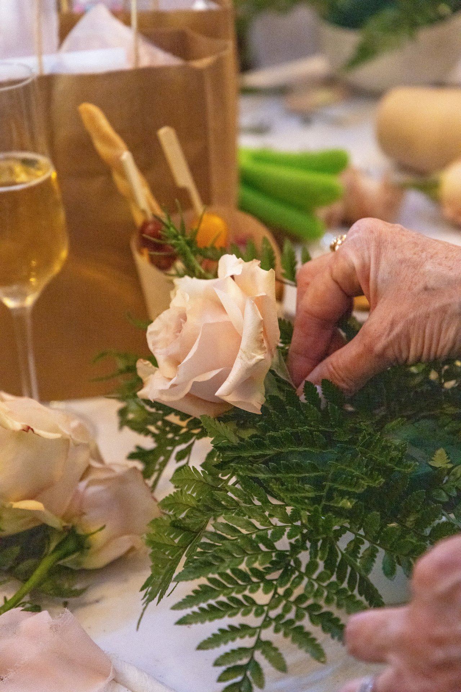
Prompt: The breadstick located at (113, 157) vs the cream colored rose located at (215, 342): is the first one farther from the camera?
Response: yes

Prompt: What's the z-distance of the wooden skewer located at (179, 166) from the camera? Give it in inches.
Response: approx. 28.2 in

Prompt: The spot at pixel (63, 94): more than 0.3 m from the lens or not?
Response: yes

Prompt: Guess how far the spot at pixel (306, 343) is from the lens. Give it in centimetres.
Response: approx. 56.1 cm

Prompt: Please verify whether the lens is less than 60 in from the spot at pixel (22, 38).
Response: yes

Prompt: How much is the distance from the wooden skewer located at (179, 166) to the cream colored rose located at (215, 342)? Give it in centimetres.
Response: approx. 23.3 cm

